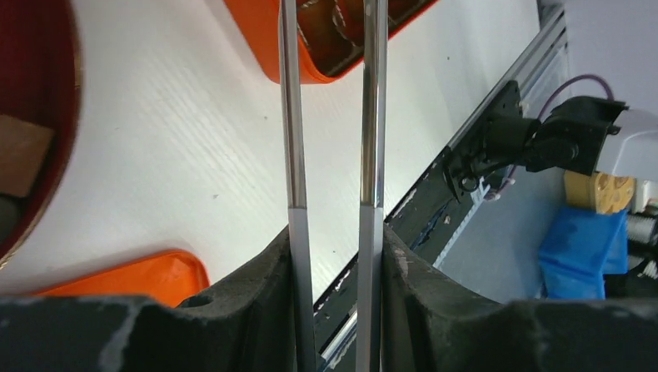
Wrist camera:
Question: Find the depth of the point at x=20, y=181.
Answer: Approx. 17.9 centimeters

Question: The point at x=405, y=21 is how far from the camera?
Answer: Approx. 27.6 centimeters

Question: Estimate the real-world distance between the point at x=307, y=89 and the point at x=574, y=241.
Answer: Approx. 66.3 centimeters

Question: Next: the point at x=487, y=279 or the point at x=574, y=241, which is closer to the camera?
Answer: The point at x=487, y=279

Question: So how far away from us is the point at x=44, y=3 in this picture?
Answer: Approx. 17.8 centimeters

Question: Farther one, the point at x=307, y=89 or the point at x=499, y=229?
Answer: The point at x=499, y=229

